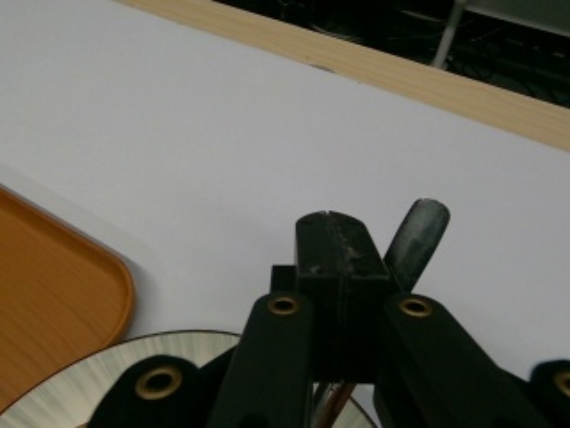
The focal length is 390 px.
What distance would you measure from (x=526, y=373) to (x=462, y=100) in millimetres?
256

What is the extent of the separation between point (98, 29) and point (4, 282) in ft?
0.932

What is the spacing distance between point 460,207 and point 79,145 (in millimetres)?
271

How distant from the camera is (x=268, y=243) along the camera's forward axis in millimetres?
232

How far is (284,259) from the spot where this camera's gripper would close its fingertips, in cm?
11.5

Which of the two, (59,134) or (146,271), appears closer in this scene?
(146,271)

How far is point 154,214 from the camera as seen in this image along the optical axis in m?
0.245

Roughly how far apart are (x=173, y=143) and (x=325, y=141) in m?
0.112

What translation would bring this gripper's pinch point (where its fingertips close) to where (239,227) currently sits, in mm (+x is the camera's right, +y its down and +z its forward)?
(-38, 2, 127)

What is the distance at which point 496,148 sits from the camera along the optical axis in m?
0.290

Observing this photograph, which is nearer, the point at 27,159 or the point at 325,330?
the point at 325,330

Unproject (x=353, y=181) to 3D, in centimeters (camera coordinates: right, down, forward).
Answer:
(4.7, -2.3, 26.6)

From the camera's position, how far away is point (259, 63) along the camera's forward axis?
1.157 ft

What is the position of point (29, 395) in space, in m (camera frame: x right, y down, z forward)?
(-0.100, 0.071, 0.151)

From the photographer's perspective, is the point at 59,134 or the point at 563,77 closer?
the point at 59,134

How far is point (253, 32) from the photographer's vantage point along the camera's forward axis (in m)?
0.424

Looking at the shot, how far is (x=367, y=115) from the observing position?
1.015 feet

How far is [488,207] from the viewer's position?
10.01 inches

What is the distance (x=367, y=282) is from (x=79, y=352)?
0.168 m

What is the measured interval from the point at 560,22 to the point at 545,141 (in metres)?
1.330

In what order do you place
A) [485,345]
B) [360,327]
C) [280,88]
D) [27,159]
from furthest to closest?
1. [280,88]
2. [27,159]
3. [485,345]
4. [360,327]

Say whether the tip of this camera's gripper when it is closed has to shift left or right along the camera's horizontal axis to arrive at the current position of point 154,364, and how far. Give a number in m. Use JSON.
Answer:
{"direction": "left", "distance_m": 0.030}

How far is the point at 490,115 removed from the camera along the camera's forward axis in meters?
0.349

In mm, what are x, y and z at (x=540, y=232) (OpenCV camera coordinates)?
(162, 12, 243)

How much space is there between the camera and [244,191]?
0.844 feet

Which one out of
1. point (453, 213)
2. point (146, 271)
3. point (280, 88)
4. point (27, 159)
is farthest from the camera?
point (280, 88)

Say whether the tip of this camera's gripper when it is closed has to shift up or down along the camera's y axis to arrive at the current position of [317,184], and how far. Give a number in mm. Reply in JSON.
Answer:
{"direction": "up", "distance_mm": 26}
